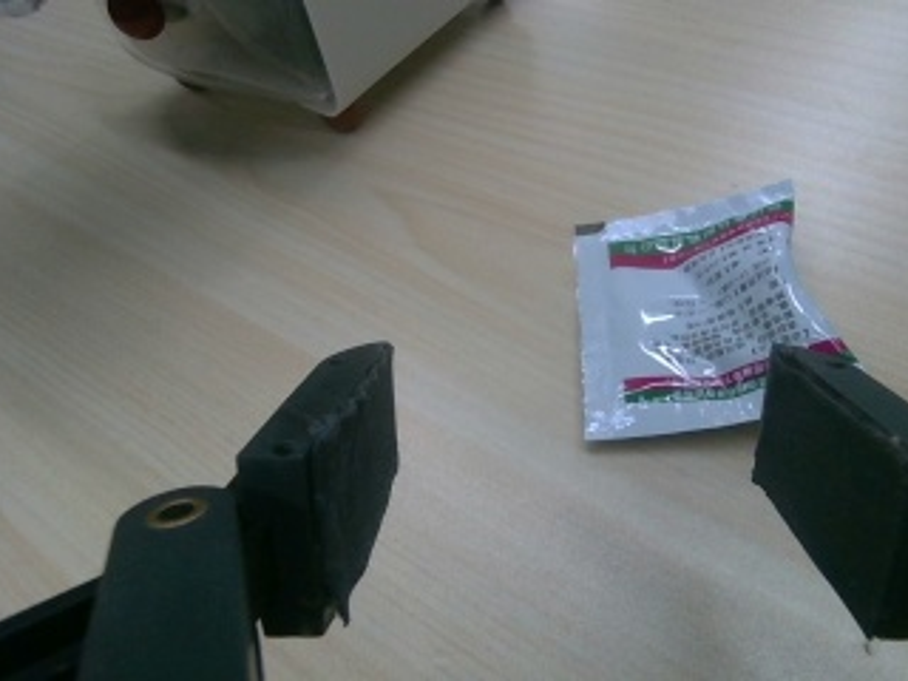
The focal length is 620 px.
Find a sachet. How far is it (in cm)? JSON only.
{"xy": [693, 319], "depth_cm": 17.6}
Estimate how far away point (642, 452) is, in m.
0.158
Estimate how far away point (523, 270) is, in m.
0.199
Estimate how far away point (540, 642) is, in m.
0.134
